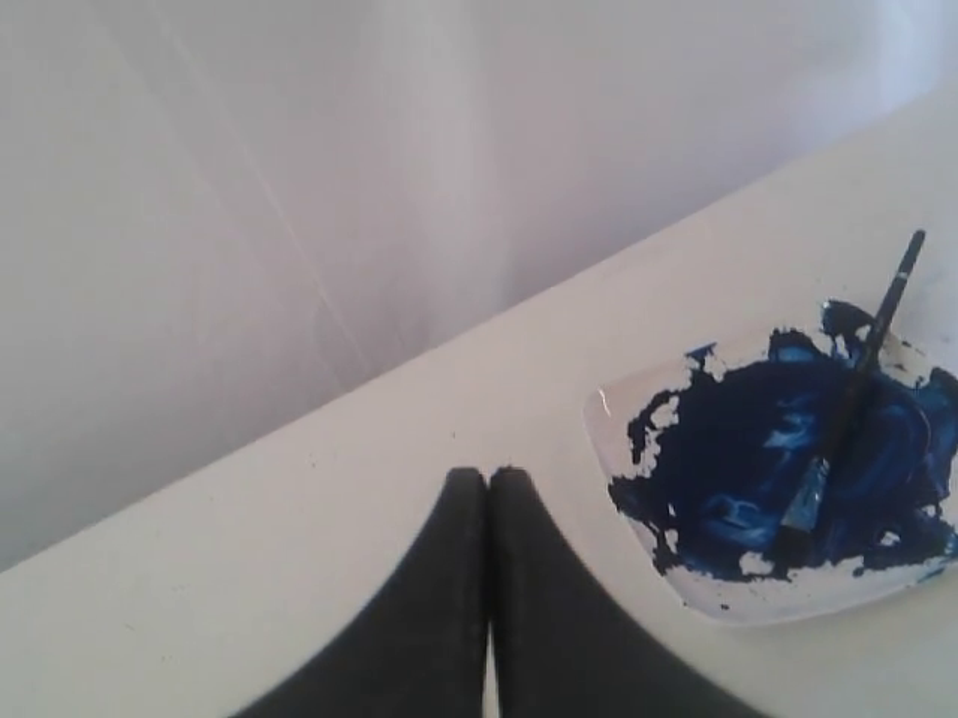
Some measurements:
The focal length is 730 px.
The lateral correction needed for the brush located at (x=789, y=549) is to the right.
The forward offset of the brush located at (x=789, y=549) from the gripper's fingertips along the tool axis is 27 cm.
